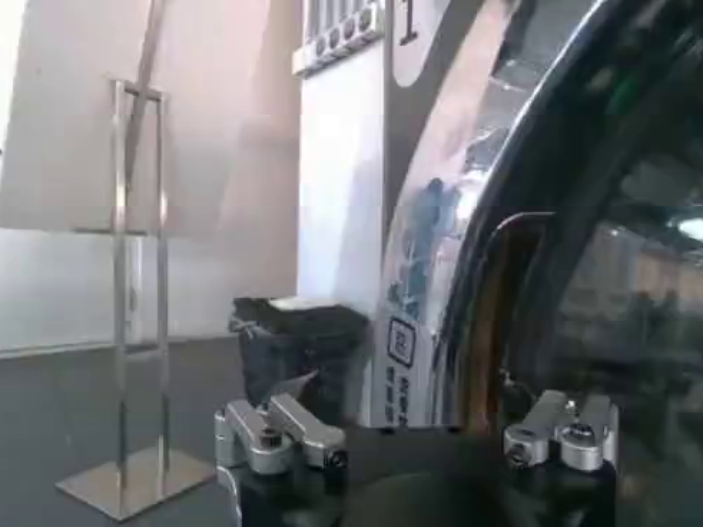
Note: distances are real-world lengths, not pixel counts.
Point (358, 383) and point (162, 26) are 115 cm apart.
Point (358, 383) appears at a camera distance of 154 cm.
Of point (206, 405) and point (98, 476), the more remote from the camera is point (206, 405).
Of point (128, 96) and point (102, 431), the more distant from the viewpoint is point (102, 431).
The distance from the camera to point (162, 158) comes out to 132 cm.
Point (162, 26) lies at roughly 119 cm from the camera.
